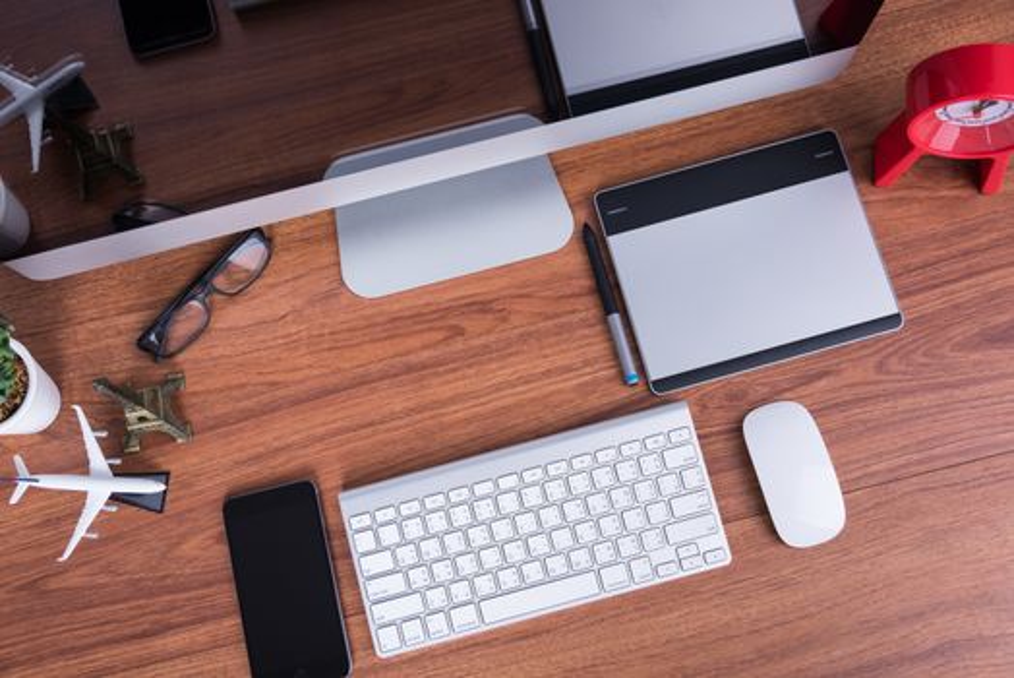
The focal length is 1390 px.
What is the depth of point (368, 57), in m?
0.996
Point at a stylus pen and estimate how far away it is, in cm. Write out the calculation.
Position in the image: (610, 308)
Edges: (585, 225), (633, 384)
Apparent span = √((633 - 585)² + (384 - 225)²) = 166 px
Physical span ≈ 13.2 cm
Distance from the camera = focal length × physical span / apparent span = 1390 × 13.2 / 166 = 110.5 cm
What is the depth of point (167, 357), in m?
1.111
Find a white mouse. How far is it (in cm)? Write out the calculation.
Position in the image: (796, 473)
Edges: (771, 403), (821, 543)
Apparent span = √((821 - 771)² + (543 - 403)²) = 149 px
Physical span ≈ 11.5 cm
Distance from the camera = focal length × physical span / apparent span = 1390 × 11.5 / 149 = 107.3 cm
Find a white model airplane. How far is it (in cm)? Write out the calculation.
Position in the image: (84, 483)
Edges: (12, 479), (165, 487)
Apparent span = √((165 - 12)² + (487 - 479)²) = 153 px
Physical span ≈ 11.6 cm
Distance from the camera = focal length × physical span / apparent span = 1390 × 11.6 / 153 = 105.4 cm
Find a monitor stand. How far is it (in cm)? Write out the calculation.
Position in the image: (449, 215)
Edges: (339, 243), (560, 188)
Apparent span = √((560 - 339)² + (243 - 188)²) = 228 px
Physical span ≈ 18.4 cm
Distance from the camera = focal length × physical span / apparent span = 1390 × 18.4 / 228 = 112.2 cm
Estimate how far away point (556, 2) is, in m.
1.002
